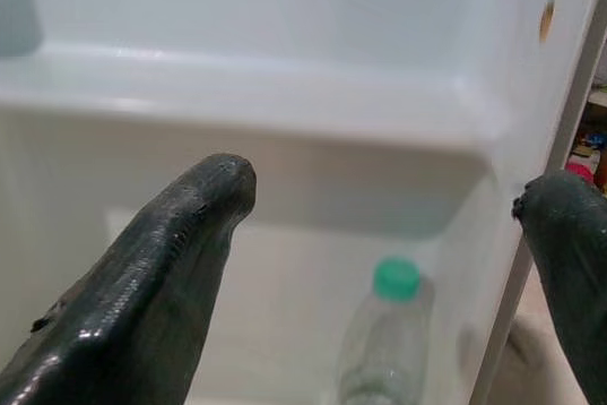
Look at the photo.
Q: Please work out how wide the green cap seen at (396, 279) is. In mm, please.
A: About 30 mm.
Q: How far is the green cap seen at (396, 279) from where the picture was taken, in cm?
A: About 29.3 cm.
